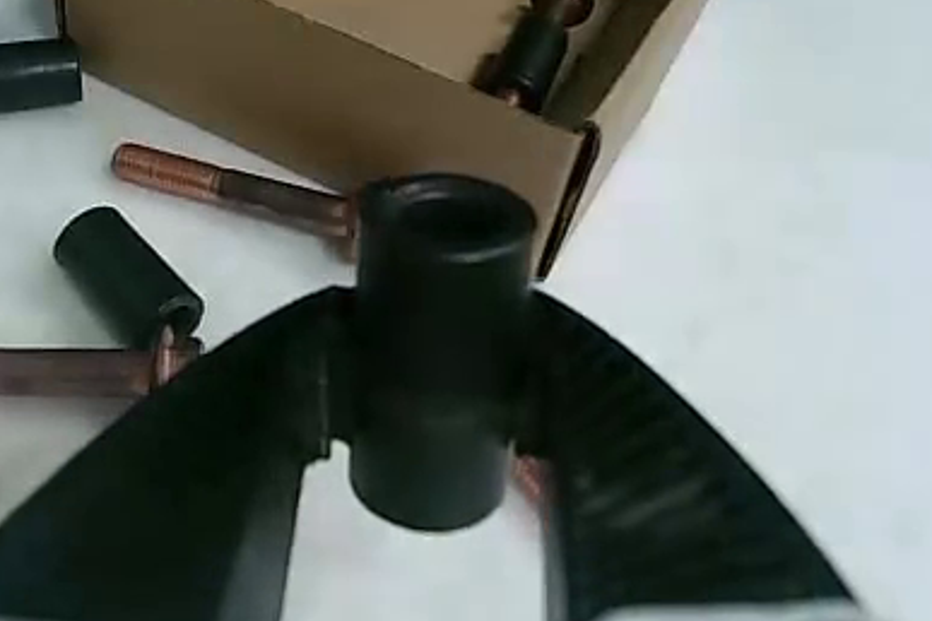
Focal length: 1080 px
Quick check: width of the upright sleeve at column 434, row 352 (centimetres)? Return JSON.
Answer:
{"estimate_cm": 2}
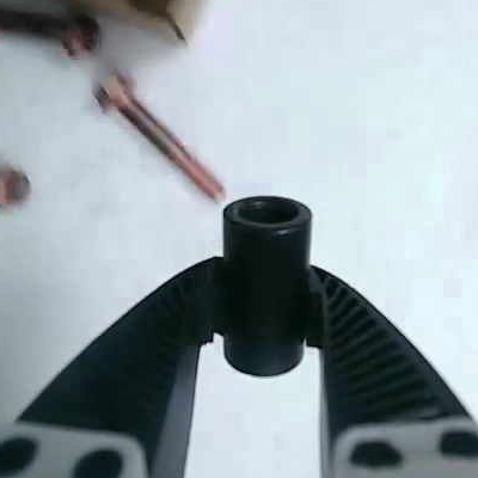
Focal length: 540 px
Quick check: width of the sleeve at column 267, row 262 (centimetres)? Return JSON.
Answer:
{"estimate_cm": 2}
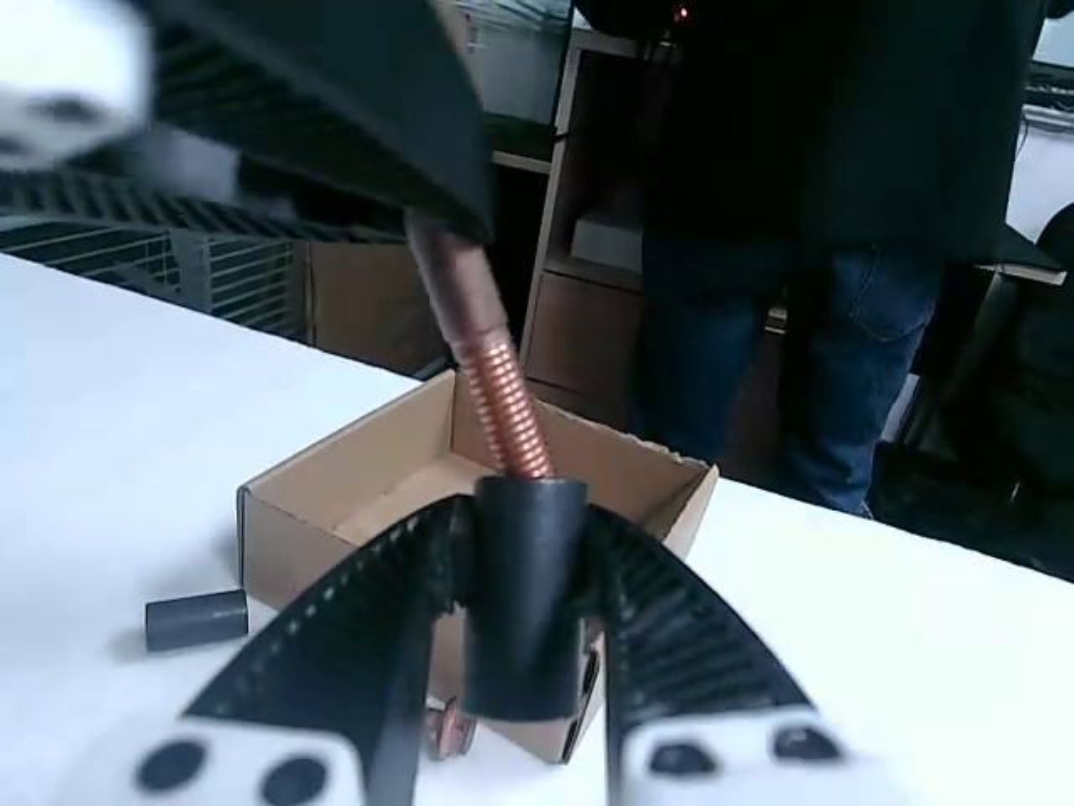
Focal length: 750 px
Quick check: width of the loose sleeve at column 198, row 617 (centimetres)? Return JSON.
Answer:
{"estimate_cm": 2}
